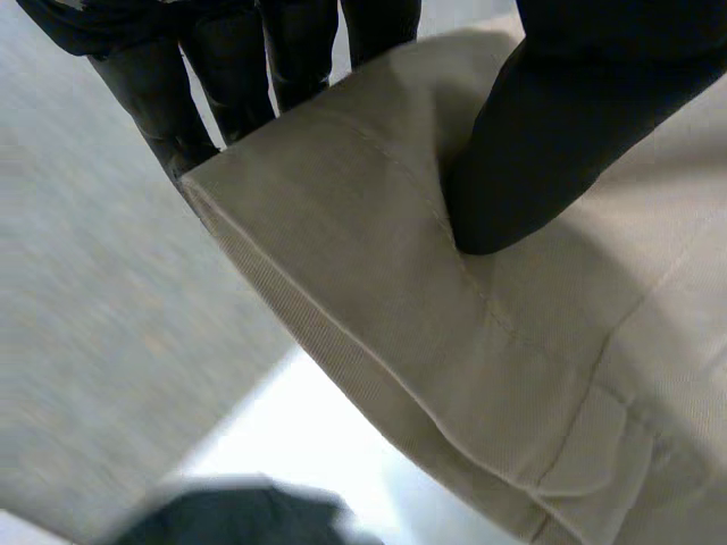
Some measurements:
How much distance separates the camera from point (78, 334)?
1) 0.540 m
2) 0.310 m
3) 0.177 m
Answer: 1
How much distance separates the camera from point (149, 162)?
1) 0.097 m
2) 0.172 m
3) 0.304 m
4) 0.537 m
Answer: 4
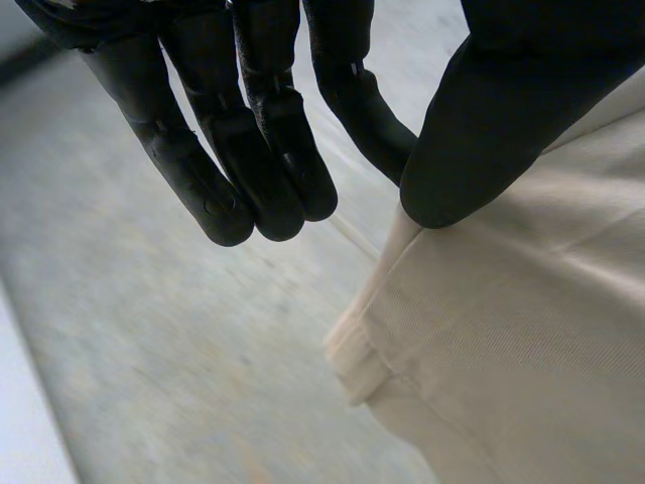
How much distance separates the camera from point (183, 250)?
1) 0.692 m
2) 1.154 m
3) 1.924 m
Answer: 1
How much distance separates the camera from point (102, 384)?
1) 0.630 m
2) 0.208 m
3) 0.362 m
4) 0.119 m
Answer: 1
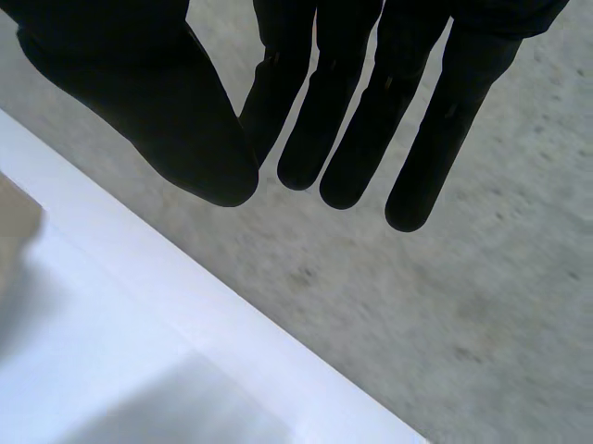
How much distance separates the camera from point (448, 160)?
1) 0.257 m
2) 0.058 m
3) 0.123 m
4) 0.028 m
Answer: 3
How much distance separates the camera from point (549, 65)?
1) 0.415 m
2) 0.213 m
Answer: 1
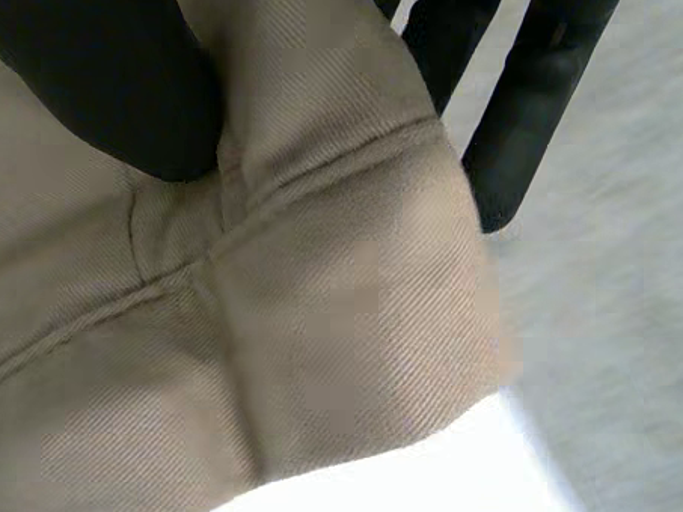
How much distance separates the camera from point (542, 207)?
1) 0.567 m
2) 0.343 m
Answer: 1
How much distance separates the camera from point (682, 237)?
1) 0.514 m
2) 0.953 m
Answer: 1
